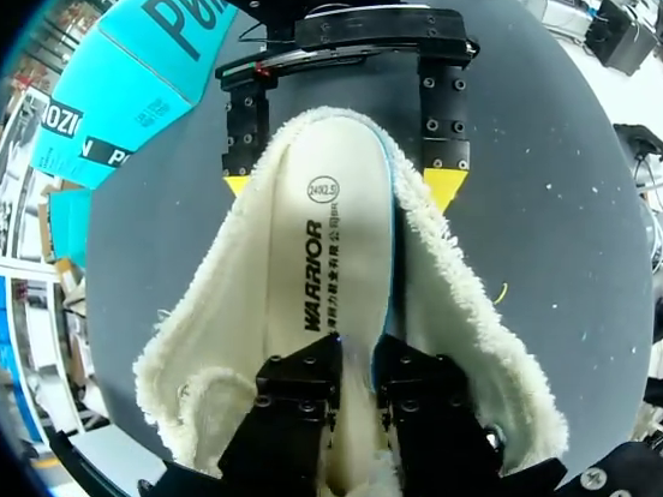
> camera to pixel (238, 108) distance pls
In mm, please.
The camera is 114 mm from pixel (238, 108).
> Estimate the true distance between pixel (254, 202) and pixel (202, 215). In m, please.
0.10 m or so.
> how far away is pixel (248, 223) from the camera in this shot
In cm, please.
10 cm, roughly.
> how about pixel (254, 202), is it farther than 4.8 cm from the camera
Yes
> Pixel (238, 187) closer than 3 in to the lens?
No
